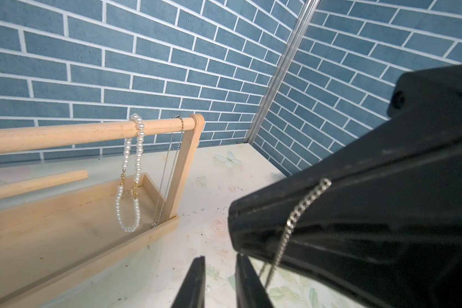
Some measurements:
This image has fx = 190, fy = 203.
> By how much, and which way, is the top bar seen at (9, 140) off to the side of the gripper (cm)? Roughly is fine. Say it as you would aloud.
left by fifteen centimetres
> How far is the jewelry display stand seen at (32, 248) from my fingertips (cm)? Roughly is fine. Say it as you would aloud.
thirty-seven centimetres
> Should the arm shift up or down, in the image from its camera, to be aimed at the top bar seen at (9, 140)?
up
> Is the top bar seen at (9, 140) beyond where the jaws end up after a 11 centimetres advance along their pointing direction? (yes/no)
no
